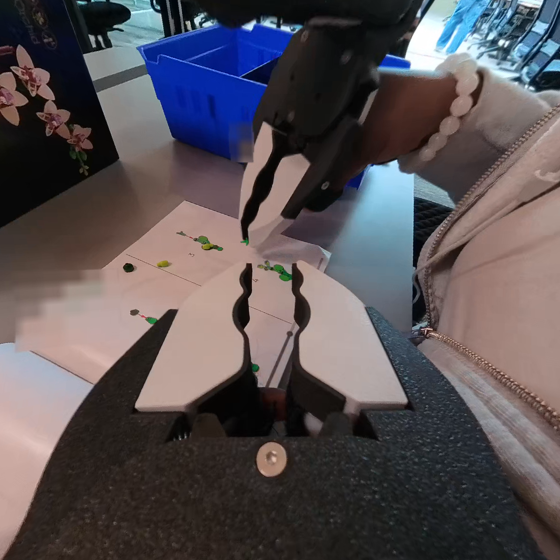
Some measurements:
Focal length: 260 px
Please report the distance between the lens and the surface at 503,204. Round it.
17 cm.

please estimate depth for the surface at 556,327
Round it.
12 cm.

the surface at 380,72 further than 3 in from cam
Yes.

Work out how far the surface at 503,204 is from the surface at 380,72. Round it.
11 cm.

